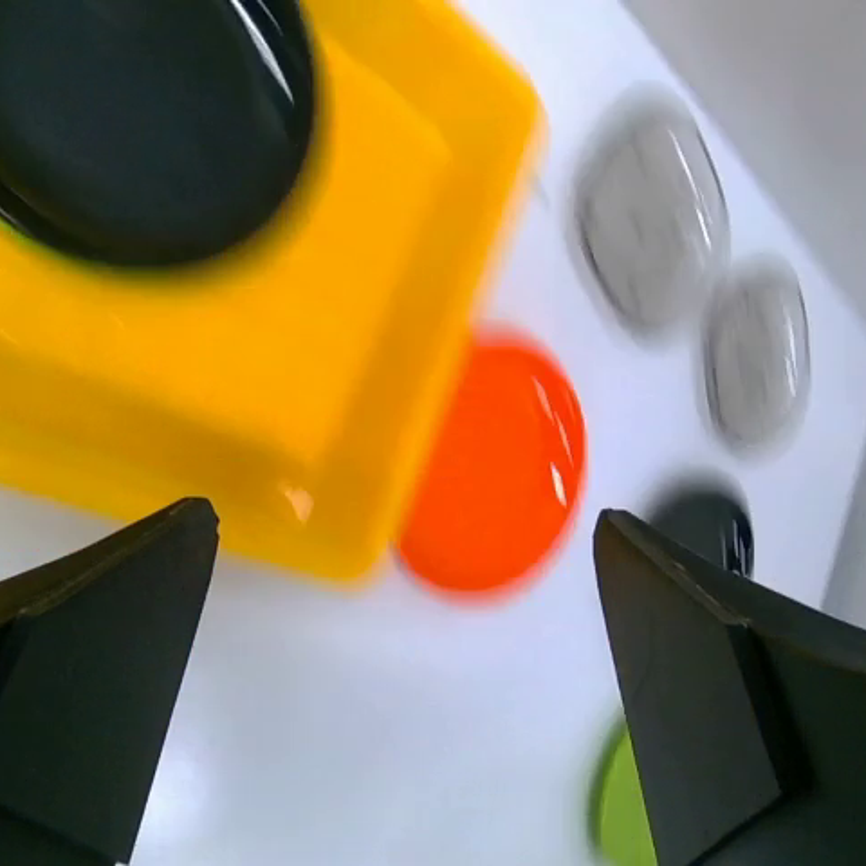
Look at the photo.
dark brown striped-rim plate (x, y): No dark brown striped-rim plate visible.
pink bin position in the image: Not visible.
